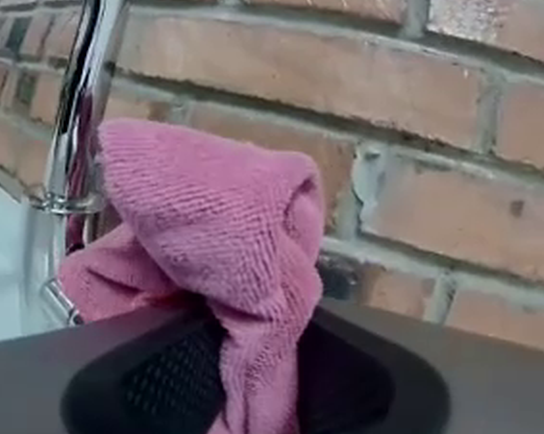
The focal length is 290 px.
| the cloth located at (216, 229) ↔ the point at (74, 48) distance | 11.5 cm |
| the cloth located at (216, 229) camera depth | 7.3 cm |
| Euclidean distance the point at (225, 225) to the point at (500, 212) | 15.6 cm |
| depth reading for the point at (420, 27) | 13.5 cm |
